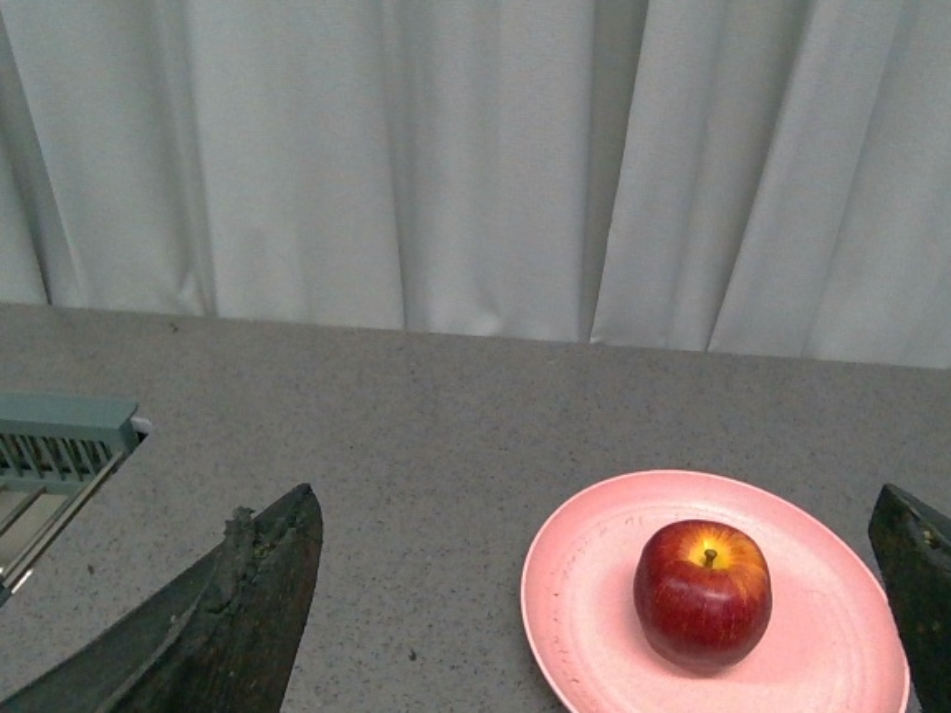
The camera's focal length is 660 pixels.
> If a robot misplaced the apple onto the grey ribbed fixture's location, which direction in the image fixes it, left or right?
right
> A laser rangefinder at the camera fires one pulse that strikes both the grey ribbed fixture and the apple. Does the reflection off the grey ribbed fixture come back earlier?
no
> Left or right: which direction should I push the grey ribbed fixture to close its gap with the photo's centre line?
right
> Because of the apple, which side of the frame is the safe lane, right or left?
left
